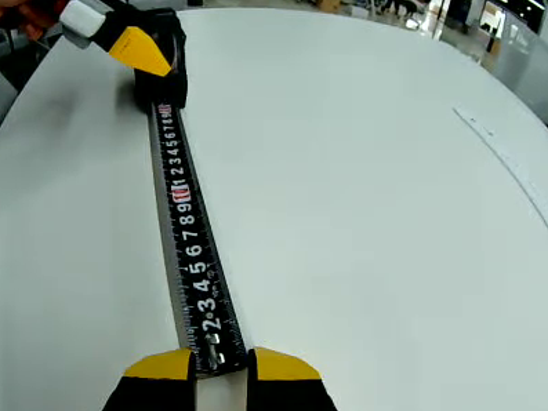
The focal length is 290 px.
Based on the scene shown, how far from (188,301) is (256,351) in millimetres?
42

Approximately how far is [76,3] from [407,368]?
1.061 feet

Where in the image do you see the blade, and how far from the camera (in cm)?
(188, 233), 15.3 cm

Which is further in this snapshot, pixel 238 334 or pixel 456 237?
pixel 456 237

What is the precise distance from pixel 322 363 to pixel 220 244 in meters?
0.087

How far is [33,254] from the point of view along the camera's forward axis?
13.4cm

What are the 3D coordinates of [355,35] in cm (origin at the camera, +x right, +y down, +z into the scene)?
(16.7, -31.7, 47.2)

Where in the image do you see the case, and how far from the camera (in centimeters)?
(166, 79), 21.8 centimeters

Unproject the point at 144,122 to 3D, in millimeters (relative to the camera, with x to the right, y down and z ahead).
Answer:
(-110, -73, 226)

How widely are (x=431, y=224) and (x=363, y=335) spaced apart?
10.8 cm

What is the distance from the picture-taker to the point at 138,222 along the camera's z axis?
164 mm

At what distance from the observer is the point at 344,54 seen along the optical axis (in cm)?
38.7

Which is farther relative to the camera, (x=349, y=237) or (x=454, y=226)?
(x=454, y=226)

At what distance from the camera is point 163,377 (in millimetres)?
75

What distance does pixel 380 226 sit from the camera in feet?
0.628

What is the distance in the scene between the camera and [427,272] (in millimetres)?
174

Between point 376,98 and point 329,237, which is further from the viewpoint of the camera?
point 376,98

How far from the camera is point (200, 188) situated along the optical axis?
18.8 cm

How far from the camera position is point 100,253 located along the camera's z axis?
5.75 inches
